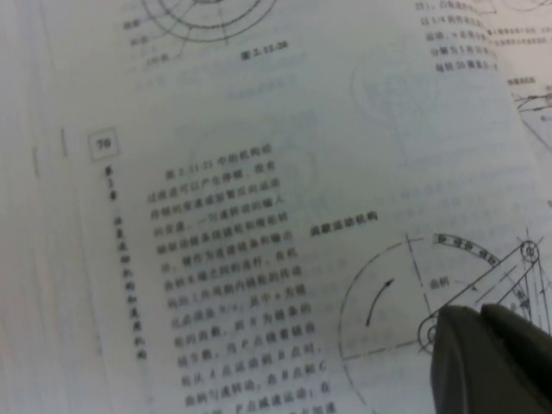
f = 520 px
[INFO] real distance the spot at pixel (x=219, y=279) to the spot at pixel (x=530, y=337) (meters): 0.081
[INFO] the spot at pixel (x=530, y=337) range from camera (meters): 0.094
[INFO] distance from camera to the spot at pixel (x=351, y=147) (meters): 0.155
[INFO] 3D dist the spot at pixel (x=493, y=339) to the spot at pixel (x=451, y=381) (meters): 0.011
[INFO] the spot at pixel (x=451, y=381) range from camera (meters): 0.098
